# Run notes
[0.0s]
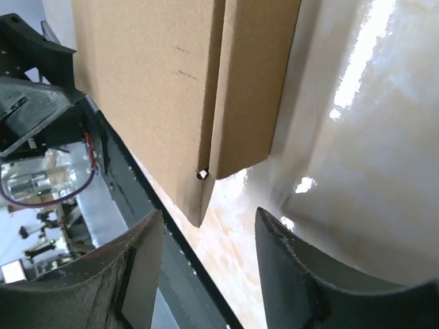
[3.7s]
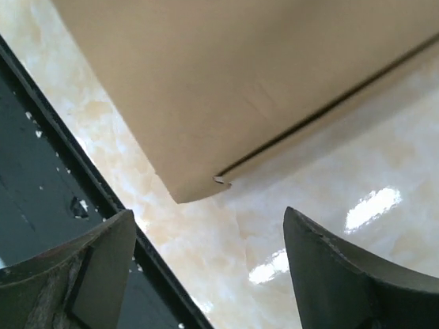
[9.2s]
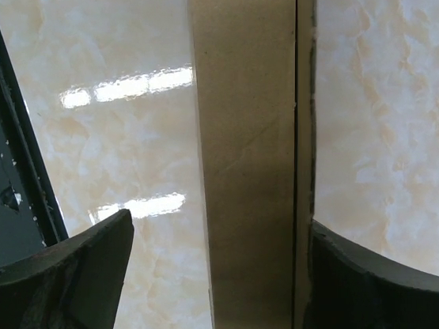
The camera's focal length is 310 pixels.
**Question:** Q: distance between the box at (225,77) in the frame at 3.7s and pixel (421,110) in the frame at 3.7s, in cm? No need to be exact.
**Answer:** 11 centimetres.

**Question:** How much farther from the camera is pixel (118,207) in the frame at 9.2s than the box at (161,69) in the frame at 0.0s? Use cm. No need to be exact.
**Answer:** 11 centimetres.

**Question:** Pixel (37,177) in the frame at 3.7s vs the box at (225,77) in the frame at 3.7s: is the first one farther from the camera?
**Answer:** Yes.

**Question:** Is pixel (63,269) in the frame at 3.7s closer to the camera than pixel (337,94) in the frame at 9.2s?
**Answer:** Yes.

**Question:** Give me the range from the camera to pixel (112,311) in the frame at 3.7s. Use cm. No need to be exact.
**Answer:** 11 centimetres.

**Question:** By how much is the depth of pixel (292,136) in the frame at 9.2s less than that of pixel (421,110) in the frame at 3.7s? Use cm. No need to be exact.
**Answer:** 7 centimetres.

